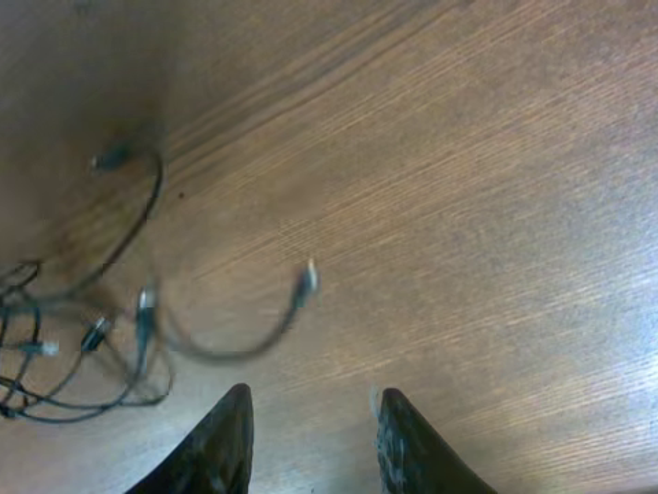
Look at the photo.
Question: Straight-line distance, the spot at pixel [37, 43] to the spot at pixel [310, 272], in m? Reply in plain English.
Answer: Estimated: 0.296m.

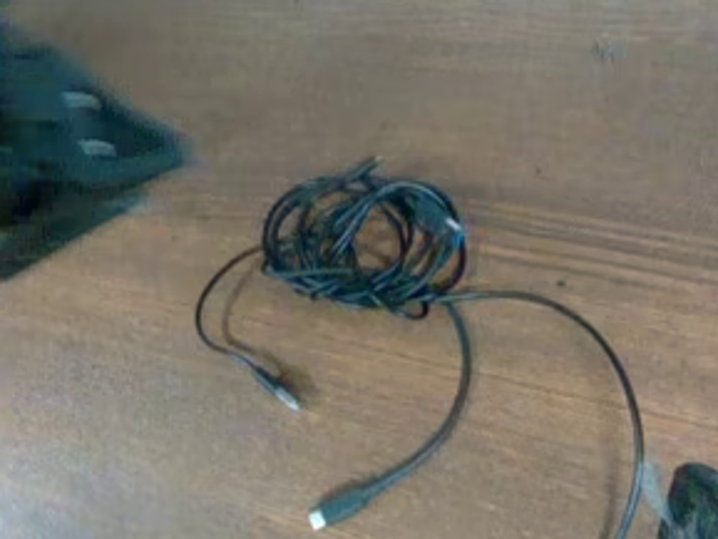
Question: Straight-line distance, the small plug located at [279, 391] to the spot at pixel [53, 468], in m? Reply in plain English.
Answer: Estimated: 0.149m.

